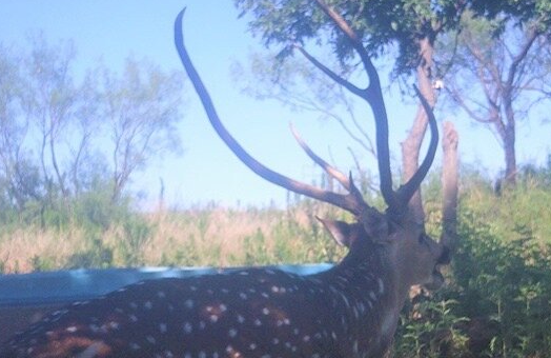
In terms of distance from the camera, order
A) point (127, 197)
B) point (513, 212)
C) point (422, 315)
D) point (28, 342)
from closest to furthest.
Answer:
point (28, 342) → point (422, 315) → point (513, 212) → point (127, 197)

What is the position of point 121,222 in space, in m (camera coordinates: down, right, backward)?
(0.65, -2.30, -13.89)

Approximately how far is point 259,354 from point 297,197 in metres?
7.92

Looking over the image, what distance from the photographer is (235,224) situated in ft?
44.4

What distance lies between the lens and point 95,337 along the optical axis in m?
4.07

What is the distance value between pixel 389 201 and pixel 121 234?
263 inches

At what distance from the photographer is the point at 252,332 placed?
4806mm

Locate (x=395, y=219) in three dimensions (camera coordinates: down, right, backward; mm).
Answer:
(301, 893, -6901)

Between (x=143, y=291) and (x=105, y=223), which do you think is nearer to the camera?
(x=143, y=291)

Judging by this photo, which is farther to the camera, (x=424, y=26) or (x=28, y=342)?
(x=424, y=26)

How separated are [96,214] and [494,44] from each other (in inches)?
383

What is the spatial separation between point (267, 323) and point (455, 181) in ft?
16.3

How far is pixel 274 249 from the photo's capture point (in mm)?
11039

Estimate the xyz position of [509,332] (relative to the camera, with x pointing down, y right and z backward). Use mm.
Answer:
(1289, 1972, -7806)

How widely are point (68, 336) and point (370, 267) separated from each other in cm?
276

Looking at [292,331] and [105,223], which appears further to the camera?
[105,223]

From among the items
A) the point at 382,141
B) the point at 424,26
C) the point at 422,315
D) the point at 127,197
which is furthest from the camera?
the point at 127,197

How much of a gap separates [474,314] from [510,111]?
11.9m

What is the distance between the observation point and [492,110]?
20.1 meters

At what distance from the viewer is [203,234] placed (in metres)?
13.1

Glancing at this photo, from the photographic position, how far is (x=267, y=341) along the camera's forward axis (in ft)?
15.9

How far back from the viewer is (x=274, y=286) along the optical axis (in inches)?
207

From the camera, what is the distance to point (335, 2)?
1005 cm
